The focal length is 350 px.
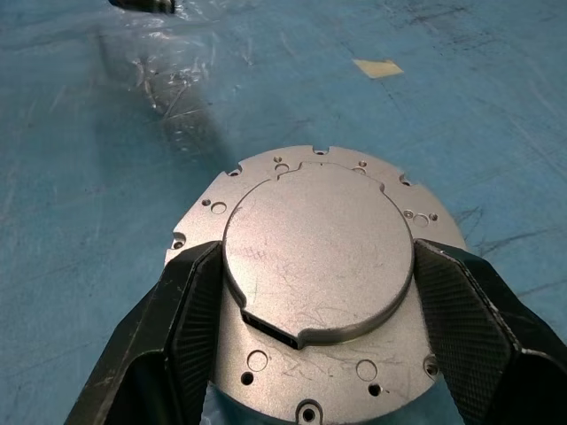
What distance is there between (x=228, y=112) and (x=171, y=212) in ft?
0.260

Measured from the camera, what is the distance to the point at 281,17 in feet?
0.950

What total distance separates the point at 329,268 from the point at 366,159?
5.2 cm

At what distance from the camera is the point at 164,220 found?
0.530 ft

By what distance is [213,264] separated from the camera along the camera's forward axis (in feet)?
0.299

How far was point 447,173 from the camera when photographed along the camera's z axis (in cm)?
17.1

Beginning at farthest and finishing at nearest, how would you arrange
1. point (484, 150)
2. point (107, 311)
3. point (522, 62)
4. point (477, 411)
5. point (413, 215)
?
point (522, 62) → point (484, 150) → point (107, 311) → point (413, 215) → point (477, 411)

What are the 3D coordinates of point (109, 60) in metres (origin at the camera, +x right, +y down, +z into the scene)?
(-0.127, -0.115, 0.259)

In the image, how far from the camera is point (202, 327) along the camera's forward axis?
78 mm

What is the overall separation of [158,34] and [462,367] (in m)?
0.303

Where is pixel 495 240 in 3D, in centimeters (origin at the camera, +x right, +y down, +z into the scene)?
(9.1, 1.1, 14.7)

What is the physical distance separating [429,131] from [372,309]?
0.139m

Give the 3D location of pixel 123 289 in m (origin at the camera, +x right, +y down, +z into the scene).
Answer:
(-0.063, 0.030, 0.141)

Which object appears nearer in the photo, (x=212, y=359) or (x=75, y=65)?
(x=212, y=359)

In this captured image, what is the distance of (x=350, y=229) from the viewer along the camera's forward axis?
0.100 m

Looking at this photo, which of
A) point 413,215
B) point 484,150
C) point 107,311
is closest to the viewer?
point 413,215

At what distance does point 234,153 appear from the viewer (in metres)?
0.188

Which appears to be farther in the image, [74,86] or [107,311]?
[74,86]

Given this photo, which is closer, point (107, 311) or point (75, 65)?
point (107, 311)

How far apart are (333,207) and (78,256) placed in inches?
4.57

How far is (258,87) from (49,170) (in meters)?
0.131

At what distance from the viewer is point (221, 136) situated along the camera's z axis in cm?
19.7

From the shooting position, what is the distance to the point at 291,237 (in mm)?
99
